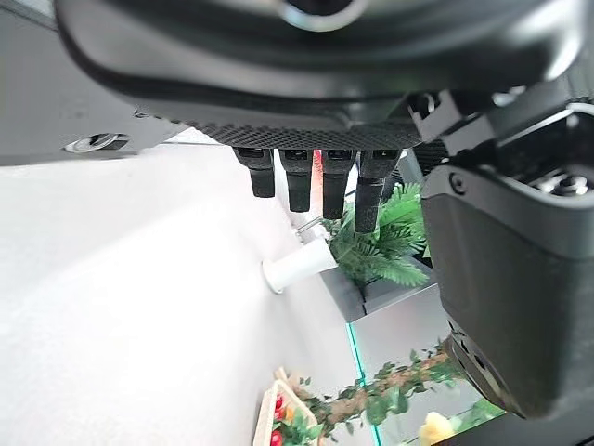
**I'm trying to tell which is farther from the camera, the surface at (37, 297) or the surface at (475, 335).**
the surface at (37, 297)

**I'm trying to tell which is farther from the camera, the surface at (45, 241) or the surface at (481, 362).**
the surface at (45, 241)

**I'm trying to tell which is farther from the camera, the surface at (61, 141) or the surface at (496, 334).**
the surface at (61, 141)

